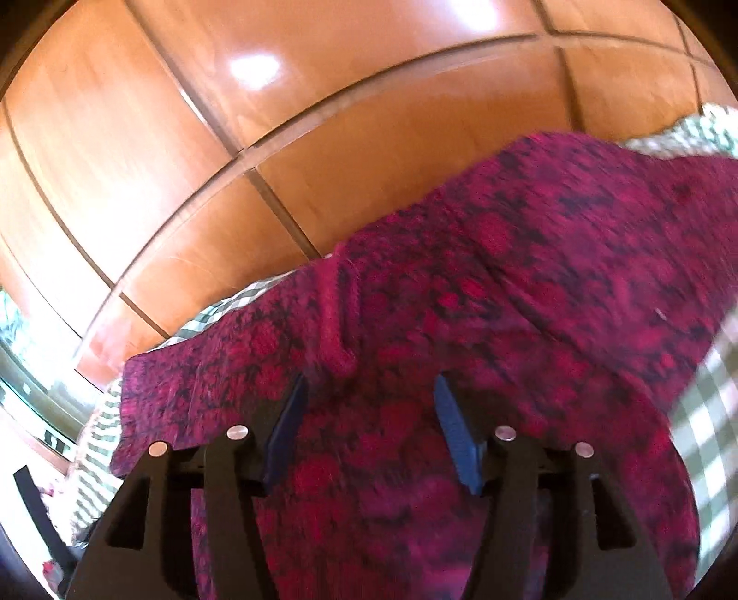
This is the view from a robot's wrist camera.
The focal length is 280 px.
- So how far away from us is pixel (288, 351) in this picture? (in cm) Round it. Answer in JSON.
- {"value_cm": 18}
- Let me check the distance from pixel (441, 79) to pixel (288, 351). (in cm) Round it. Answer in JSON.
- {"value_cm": 29}
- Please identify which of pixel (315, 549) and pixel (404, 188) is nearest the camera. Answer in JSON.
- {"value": "pixel (315, 549)"}
